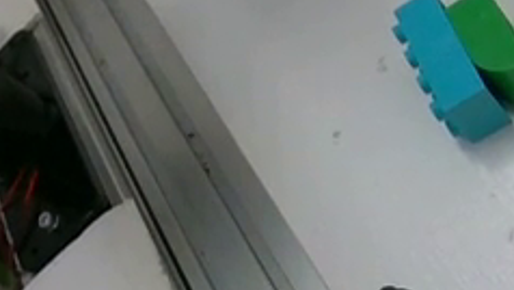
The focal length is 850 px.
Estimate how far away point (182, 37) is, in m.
0.525
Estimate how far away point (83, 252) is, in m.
0.493
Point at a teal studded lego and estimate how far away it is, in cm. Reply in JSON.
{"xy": [467, 107], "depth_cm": 34.6}
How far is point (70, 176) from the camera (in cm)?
52.7
